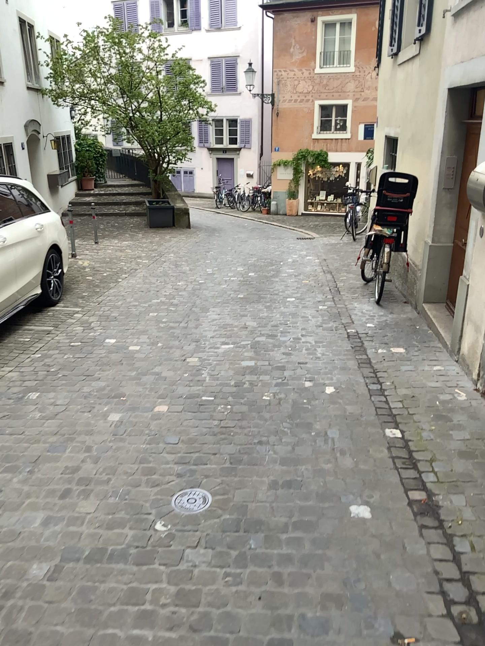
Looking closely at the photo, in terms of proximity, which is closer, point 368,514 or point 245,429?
point 368,514

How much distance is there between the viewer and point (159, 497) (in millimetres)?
2533

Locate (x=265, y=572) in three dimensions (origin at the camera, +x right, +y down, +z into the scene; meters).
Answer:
(0.09, 0.98, 2.04)

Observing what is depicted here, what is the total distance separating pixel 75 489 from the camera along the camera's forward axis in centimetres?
260

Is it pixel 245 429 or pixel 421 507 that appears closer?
pixel 421 507

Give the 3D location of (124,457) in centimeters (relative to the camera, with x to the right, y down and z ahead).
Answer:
(-63, 76, 289)

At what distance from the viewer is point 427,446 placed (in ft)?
9.58

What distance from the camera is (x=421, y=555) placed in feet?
6.90

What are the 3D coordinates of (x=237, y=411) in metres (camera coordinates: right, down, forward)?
(-0.03, 0.60, 3.38)

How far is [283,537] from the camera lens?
2.23 meters

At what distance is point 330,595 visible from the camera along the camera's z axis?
75.4 inches

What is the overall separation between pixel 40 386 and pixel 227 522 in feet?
6.90

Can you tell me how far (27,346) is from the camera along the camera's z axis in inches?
185

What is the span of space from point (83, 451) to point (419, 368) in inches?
96.1

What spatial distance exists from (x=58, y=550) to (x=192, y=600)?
0.64 meters

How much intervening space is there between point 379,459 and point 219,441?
0.87 meters

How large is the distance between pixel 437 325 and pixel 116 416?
297 centimetres

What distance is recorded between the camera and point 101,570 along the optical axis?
2.07 metres

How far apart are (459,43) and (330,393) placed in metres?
3.03

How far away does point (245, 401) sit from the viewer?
139 inches
